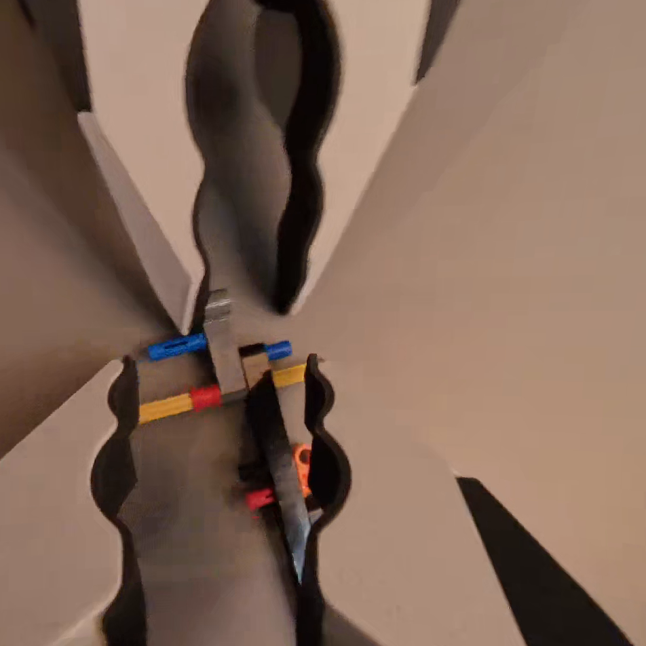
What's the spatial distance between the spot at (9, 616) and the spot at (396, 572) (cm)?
About 5.2 centimeters, straight-line.
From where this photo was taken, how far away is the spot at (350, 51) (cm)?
The depth is 12.6 centimeters.
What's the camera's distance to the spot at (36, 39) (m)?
Looks like 0.167 meters.
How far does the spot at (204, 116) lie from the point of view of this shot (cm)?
17.6 centimeters or so.
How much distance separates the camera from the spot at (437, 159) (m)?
About 0.194 meters from the camera.
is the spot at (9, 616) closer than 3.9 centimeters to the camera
no
